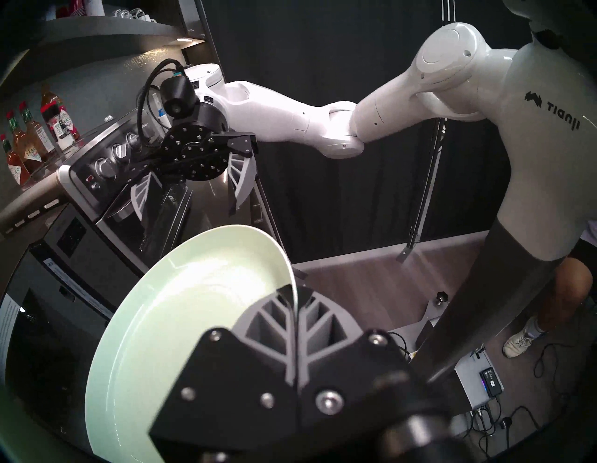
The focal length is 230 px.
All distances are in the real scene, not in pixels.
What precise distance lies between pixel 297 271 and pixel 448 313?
1.147 meters

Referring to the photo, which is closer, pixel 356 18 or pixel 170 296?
pixel 170 296

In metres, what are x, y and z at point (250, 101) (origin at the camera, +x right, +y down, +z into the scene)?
(-0.073, -0.201, 0.339)

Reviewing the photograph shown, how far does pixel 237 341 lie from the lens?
0.071 meters

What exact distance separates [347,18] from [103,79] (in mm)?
1151

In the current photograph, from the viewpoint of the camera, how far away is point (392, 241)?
147.9cm

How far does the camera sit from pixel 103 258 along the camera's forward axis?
33.0 cm

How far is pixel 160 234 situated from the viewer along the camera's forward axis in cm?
53.4

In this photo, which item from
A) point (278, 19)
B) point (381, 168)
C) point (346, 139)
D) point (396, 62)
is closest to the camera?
point (346, 139)

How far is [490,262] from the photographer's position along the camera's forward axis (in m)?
0.276

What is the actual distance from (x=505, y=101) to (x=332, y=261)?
1.389 m

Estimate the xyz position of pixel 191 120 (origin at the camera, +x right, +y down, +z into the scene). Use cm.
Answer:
(-11.5, -11.9, 23.1)

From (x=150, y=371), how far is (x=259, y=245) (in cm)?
12.5

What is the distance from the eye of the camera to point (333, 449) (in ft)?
0.128

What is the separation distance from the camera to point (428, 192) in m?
1.176

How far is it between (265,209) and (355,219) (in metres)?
0.522

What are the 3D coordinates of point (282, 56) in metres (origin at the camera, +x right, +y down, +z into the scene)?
(-0.047, -0.575, 0.692)

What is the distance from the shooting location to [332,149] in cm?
45.9

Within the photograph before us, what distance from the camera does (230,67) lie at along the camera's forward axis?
697 mm

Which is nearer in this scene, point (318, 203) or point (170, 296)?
point (170, 296)

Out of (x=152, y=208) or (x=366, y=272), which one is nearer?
(x=152, y=208)

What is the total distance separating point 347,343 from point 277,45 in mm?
873

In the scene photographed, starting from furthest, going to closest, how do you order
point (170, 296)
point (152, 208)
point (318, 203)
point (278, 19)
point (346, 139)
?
point (318, 203), point (278, 19), point (346, 139), point (152, 208), point (170, 296)
